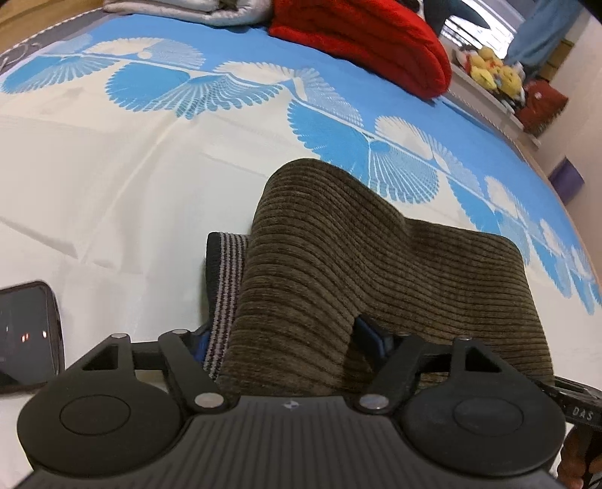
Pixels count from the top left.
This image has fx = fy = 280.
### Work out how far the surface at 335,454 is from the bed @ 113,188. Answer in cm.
25.1

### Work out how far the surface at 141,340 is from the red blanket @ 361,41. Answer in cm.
83.7

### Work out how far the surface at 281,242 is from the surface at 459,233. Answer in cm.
15.7

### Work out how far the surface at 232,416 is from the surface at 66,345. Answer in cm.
15.7

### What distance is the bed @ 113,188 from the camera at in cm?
20.5

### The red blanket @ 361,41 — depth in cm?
60.5

